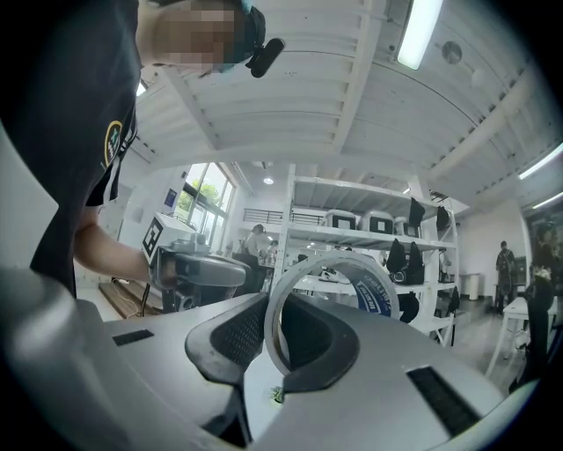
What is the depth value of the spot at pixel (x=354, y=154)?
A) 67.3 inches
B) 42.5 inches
A) 67.3 inches
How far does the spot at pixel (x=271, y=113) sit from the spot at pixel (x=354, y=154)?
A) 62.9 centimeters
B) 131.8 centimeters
B) 131.8 centimeters
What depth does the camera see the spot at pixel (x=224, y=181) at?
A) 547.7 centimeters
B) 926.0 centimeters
A) 547.7 centimeters
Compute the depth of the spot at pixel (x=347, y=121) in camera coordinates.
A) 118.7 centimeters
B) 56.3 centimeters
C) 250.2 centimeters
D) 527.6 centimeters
A) 118.7 centimeters
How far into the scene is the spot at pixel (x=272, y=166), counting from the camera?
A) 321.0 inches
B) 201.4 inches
B) 201.4 inches
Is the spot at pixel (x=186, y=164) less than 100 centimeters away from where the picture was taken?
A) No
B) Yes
A) No
